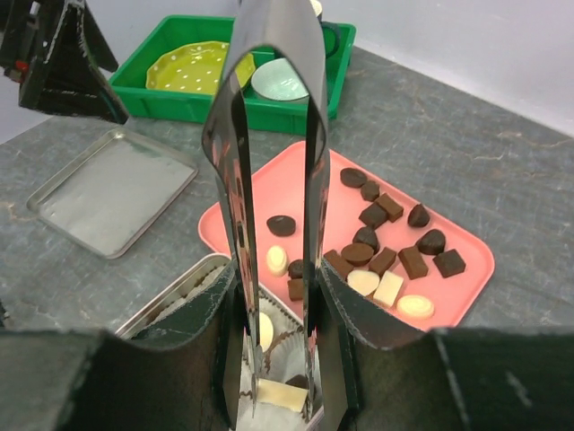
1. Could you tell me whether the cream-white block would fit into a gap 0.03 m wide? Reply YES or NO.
YES
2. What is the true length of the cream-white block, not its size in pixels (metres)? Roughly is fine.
approx. 0.04 m
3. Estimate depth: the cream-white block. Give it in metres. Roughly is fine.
approx. 0.25 m
